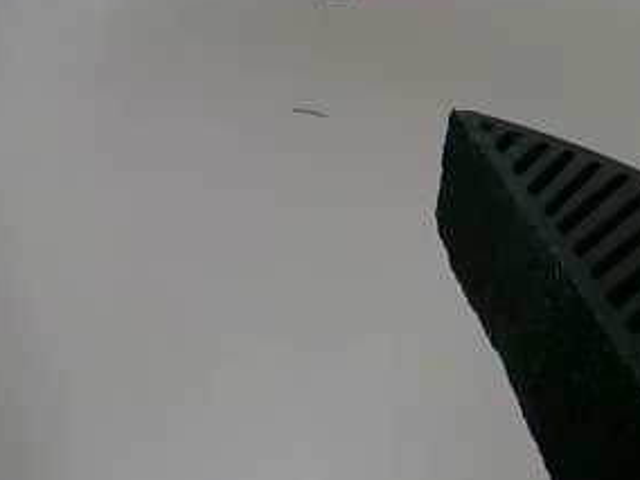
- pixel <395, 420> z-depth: 40.5 cm
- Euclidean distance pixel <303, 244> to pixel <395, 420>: 9.9 cm
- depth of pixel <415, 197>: 42.8 cm
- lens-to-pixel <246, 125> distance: 49.0 cm
